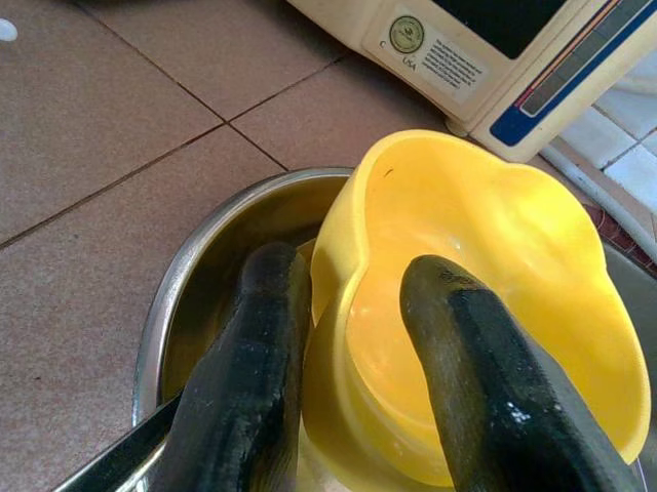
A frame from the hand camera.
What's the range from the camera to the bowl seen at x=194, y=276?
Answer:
0.114 m
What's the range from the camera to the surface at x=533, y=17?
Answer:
0.195 m
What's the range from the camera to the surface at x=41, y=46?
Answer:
0.167 m
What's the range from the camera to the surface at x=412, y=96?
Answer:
0.279 m
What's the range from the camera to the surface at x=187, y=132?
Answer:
0.176 m
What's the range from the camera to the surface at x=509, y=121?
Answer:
0.230 m
